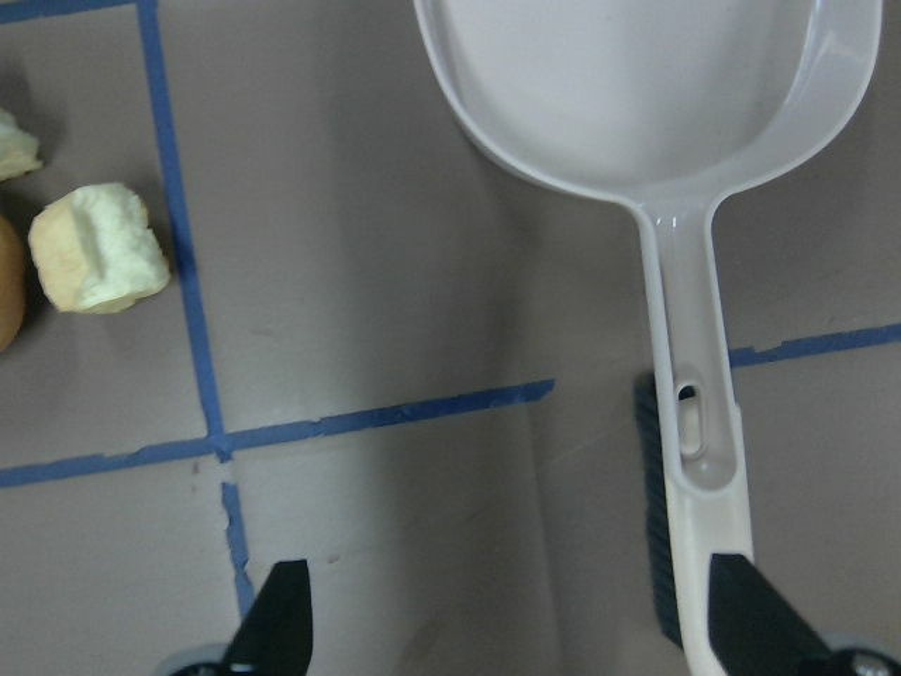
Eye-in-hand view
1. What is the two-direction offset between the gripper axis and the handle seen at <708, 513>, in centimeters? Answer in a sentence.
The gripper should go 10.5 cm to the right and 3.9 cm down.
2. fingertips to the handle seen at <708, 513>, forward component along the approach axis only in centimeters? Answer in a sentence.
The handle seen at <708, 513> is 14.2 cm ahead.
